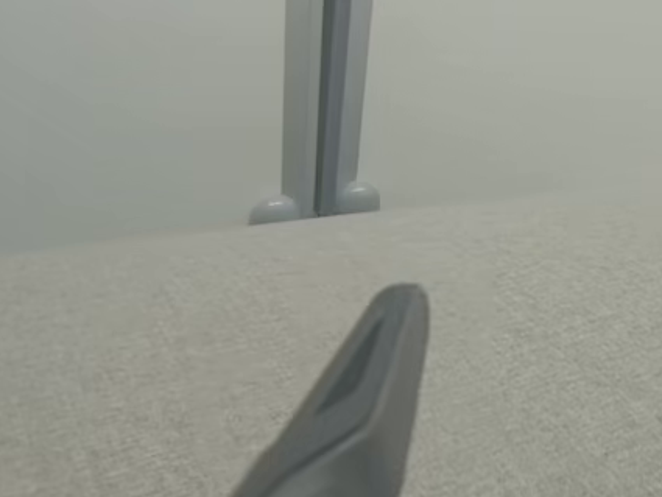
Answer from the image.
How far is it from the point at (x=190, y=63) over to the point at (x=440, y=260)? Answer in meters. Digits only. 0.322
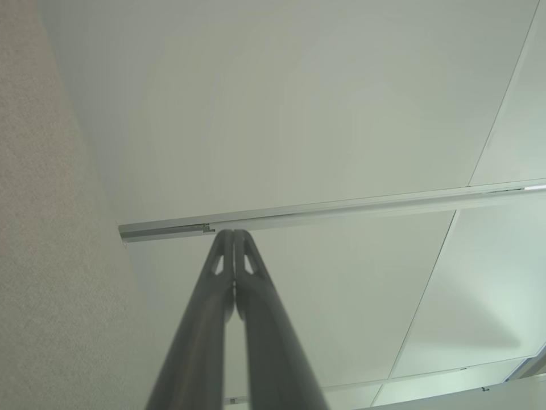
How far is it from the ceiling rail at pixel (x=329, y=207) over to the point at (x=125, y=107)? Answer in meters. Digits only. 0.570
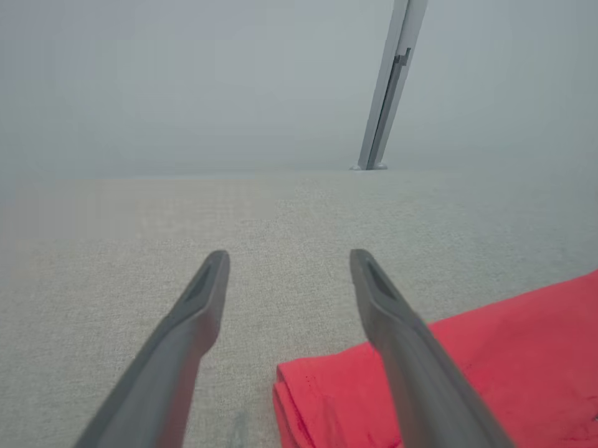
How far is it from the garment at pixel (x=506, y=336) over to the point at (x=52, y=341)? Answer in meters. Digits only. 0.312
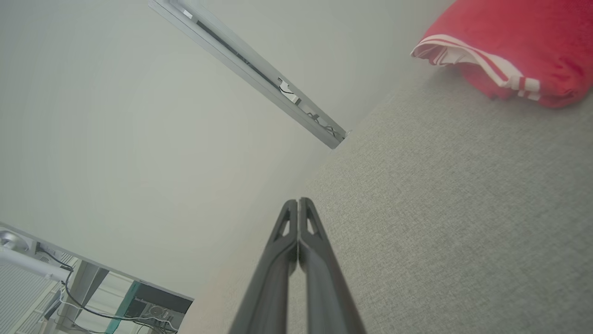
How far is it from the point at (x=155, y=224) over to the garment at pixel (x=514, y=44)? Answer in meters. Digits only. 0.999
